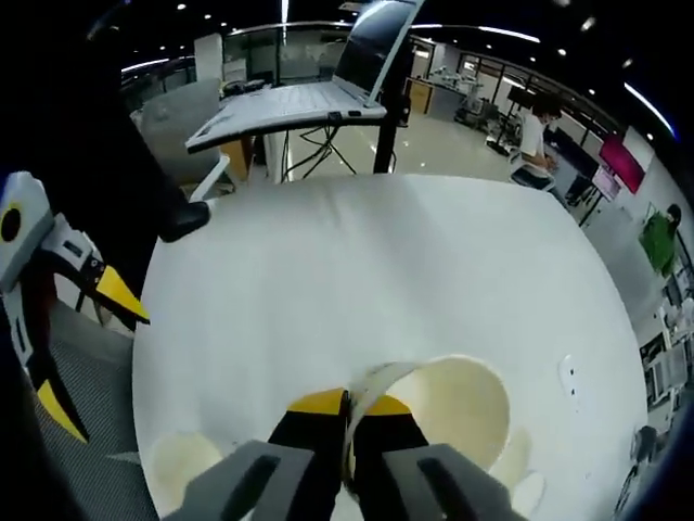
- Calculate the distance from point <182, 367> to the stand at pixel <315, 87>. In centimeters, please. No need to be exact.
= 53
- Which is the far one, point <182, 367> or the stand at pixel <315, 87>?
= stand at pixel <315, 87>
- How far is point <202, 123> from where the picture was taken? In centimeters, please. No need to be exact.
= 56
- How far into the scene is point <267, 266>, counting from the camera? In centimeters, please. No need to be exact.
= 28
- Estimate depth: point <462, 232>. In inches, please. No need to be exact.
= 14
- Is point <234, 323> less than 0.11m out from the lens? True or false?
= false
